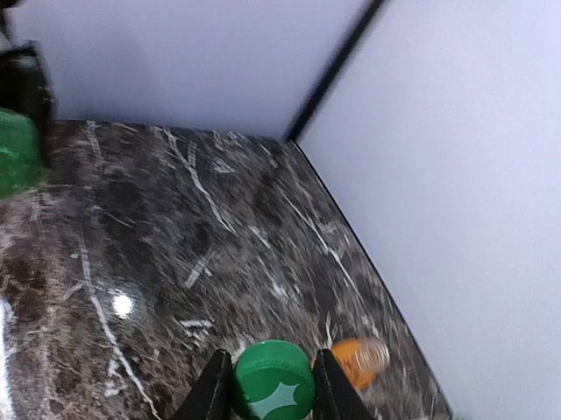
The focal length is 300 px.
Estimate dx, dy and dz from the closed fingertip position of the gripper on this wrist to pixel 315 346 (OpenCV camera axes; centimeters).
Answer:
(6.4, 15.2, 32.2)

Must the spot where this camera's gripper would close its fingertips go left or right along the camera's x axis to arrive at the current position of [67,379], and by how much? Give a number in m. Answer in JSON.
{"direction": "left", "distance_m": 0.219}

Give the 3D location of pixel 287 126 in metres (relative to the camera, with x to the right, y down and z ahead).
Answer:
(0.041, -0.223, 0.773)

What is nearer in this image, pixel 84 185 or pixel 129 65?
pixel 84 185

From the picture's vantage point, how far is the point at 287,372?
8.3 cm

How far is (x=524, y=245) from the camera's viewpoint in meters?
0.378

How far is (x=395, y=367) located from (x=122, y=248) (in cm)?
48.7

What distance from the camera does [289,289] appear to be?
1.544 ft

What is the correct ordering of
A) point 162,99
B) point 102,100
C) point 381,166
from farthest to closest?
point 381,166 > point 162,99 > point 102,100

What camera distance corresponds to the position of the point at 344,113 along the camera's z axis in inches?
28.37

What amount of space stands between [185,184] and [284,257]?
0.714 feet

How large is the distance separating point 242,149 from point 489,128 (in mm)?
526

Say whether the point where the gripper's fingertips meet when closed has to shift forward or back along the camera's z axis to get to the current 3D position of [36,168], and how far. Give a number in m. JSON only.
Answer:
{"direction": "forward", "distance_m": 0.077}

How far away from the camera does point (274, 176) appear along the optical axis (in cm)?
66.6

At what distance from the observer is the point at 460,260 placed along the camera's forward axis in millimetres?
478

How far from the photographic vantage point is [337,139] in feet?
2.437

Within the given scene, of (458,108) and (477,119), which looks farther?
(458,108)

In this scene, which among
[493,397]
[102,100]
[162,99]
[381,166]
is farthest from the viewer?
[381,166]

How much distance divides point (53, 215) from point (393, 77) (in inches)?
27.97

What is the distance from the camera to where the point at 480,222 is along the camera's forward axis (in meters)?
0.449

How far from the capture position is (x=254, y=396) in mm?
80

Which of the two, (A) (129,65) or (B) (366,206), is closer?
(A) (129,65)

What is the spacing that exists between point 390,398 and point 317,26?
2.409ft

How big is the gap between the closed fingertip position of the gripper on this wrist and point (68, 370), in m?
0.292

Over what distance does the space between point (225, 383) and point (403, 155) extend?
2.002 feet

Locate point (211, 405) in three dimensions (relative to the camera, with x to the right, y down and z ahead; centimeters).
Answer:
(-1.5, 4.8, 6.2)

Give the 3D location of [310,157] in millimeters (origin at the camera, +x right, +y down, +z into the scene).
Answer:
(107, -150, 823)
